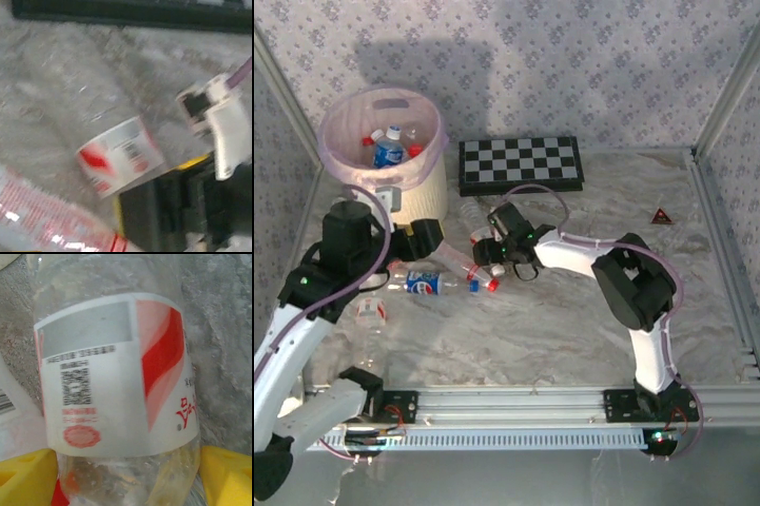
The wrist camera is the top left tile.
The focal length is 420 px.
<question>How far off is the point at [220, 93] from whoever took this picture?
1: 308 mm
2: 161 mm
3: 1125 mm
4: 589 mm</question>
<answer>1</answer>
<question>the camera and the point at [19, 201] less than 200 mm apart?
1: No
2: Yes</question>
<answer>1</answer>
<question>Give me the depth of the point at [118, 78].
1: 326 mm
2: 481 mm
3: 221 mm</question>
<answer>2</answer>
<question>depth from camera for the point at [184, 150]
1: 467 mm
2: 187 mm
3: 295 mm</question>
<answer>1</answer>
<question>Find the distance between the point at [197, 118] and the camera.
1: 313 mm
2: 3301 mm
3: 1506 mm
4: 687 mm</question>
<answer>1</answer>
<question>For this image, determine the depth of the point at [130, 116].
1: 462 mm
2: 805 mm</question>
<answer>1</answer>
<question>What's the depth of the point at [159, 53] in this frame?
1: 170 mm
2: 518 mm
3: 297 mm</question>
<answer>2</answer>
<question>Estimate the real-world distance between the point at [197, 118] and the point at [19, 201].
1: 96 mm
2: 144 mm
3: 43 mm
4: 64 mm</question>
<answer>2</answer>
